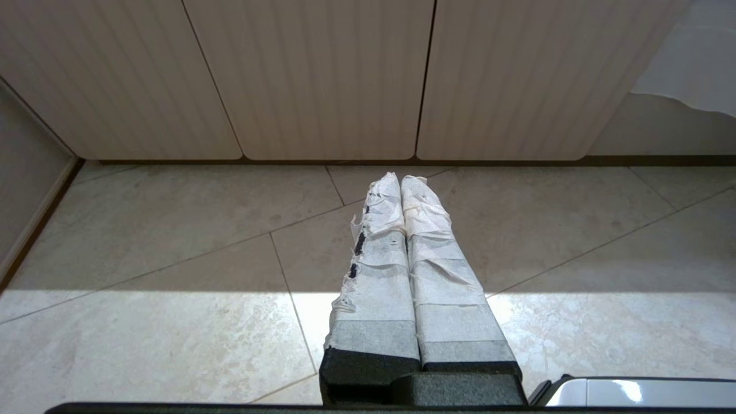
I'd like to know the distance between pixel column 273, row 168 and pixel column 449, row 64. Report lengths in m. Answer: 0.522
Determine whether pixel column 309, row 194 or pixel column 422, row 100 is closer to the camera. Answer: pixel column 422, row 100
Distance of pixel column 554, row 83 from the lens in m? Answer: 0.752
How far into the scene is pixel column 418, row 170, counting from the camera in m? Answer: 1.001
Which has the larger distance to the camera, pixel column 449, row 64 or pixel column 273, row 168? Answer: pixel column 273, row 168
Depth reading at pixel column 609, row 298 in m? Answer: 0.783
